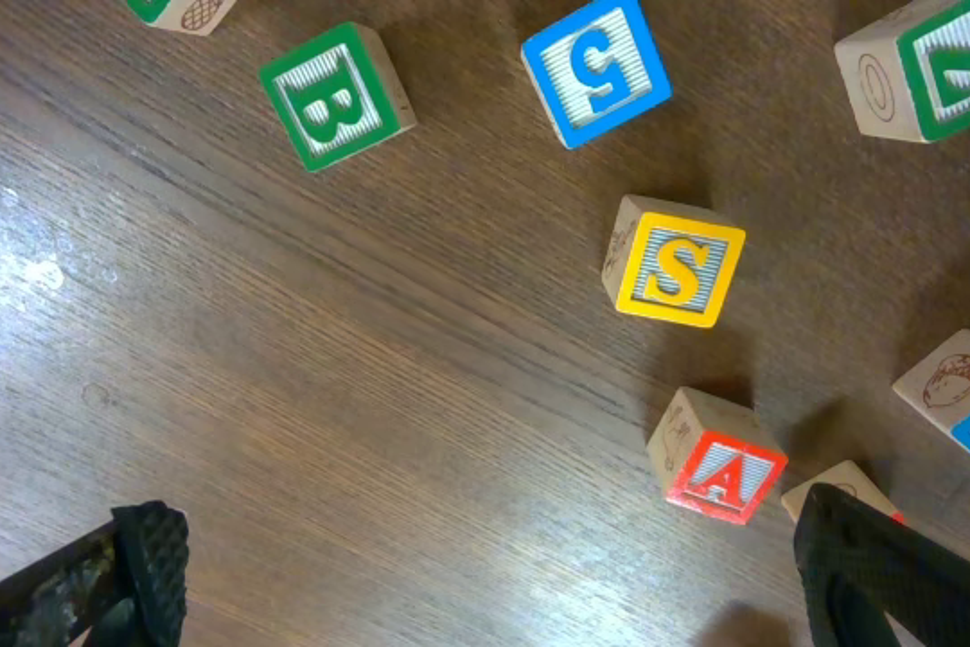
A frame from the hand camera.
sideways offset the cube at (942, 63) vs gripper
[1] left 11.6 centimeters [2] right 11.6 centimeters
[2]
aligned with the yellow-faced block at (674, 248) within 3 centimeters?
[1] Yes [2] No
[2]
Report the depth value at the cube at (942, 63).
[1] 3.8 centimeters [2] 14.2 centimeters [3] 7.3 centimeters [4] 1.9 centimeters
[2]
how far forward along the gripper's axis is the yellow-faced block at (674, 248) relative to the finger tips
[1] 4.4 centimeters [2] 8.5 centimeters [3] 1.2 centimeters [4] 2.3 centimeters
[2]
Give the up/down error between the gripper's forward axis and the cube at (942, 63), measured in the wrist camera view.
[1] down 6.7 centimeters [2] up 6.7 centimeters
[2]
